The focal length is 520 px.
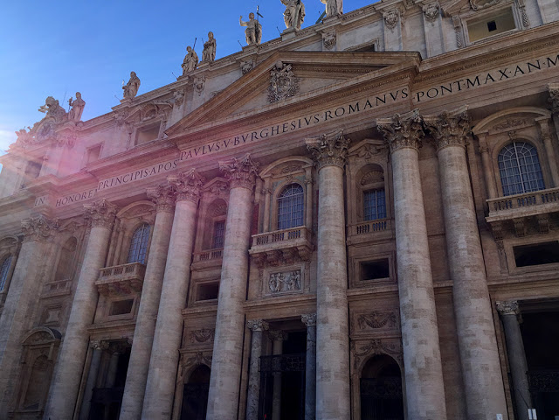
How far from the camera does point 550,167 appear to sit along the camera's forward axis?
1933 centimetres

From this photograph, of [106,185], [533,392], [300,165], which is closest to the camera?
[533,392]

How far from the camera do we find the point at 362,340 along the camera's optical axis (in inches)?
779

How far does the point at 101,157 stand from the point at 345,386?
21522 mm

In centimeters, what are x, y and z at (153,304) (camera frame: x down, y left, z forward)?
(450, 605, 2486)

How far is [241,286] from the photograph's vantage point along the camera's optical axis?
22.7 metres

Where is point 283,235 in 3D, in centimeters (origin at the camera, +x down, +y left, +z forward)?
(113, -17, 2270)

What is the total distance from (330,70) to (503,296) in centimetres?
1287

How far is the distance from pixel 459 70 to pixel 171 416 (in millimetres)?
19187

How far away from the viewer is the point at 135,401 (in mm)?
22812

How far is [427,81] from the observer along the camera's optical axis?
889 inches

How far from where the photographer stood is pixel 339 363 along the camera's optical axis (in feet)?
61.9

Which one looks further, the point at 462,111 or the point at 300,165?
the point at 300,165

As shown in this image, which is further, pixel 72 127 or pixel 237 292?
pixel 72 127

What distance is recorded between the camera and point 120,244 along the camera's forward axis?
29.0 meters

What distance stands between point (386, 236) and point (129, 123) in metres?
19.2

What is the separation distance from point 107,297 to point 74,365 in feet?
12.2

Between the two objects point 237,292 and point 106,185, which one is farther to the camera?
point 106,185

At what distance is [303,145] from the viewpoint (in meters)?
24.1

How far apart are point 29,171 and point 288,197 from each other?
2283 cm

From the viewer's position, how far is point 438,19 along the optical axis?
79.5ft

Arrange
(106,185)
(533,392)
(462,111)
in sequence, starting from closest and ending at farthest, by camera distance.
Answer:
(533,392), (462,111), (106,185)

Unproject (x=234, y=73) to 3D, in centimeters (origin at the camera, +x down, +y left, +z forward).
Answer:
(-785, 258, 2975)
